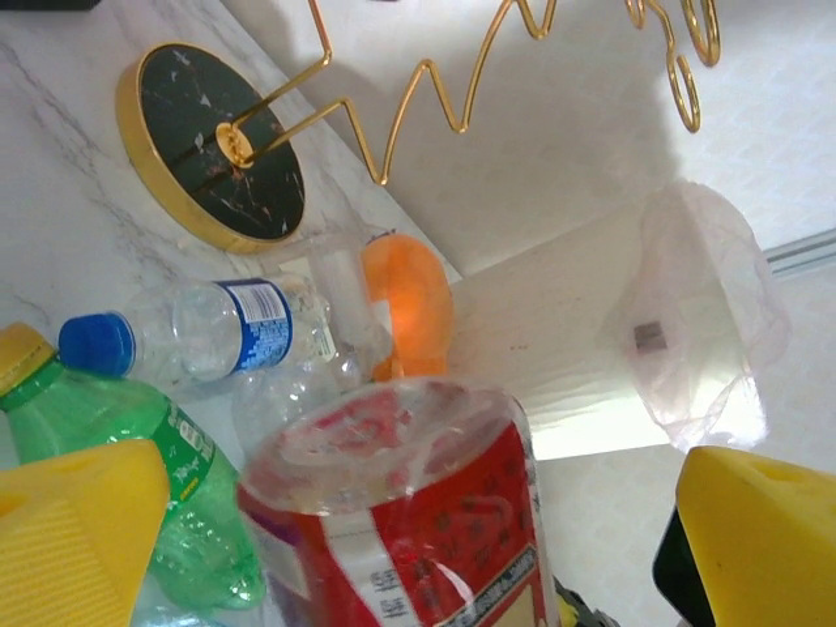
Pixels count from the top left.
Is 'go left' good advice for getting the gripper to the green bottle seen at (62, 410), judging by the camera view?
Answer:
yes
If the gripper swept sideways toward the green bottle seen at (62, 410), which of its sides, left or right, would the gripper reach first, as seen from the camera?
Answer:
right
Assuming x increases rightward, does the yellow cap seen at (24, 349) have a smaller x-coordinate than the image's centre pixel?
Answer:
yes
With x growing to the right, is centre_x minus the yellow cap seen at (24, 349)'s x less than zero?
Answer:
no
